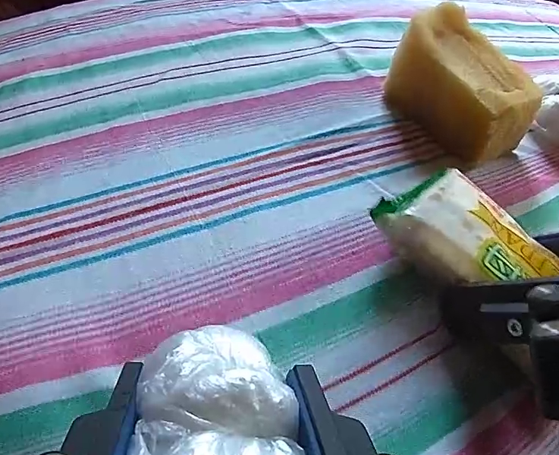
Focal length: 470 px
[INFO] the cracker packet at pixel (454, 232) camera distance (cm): 15
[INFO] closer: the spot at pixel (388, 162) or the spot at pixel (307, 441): spot at pixel (307, 441)
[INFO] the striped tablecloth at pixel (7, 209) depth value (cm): 15
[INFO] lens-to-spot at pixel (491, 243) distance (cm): 15
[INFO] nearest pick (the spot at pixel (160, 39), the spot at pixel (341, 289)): spot at pixel (341, 289)
